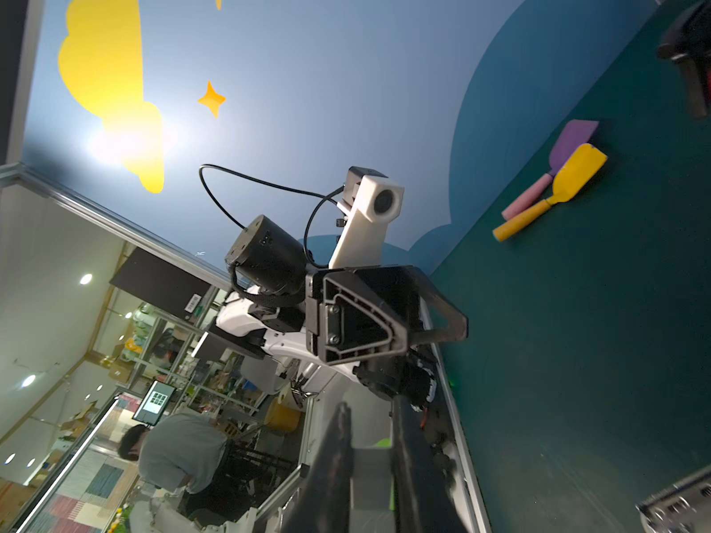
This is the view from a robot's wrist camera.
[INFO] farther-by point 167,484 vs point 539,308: 188 centimetres
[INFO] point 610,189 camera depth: 42 centimetres
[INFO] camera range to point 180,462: 234 centimetres
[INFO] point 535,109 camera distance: 60 centimetres
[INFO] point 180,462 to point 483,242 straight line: 270 centimetres
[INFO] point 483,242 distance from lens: 63 centimetres
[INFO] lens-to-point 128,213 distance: 75 centimetres
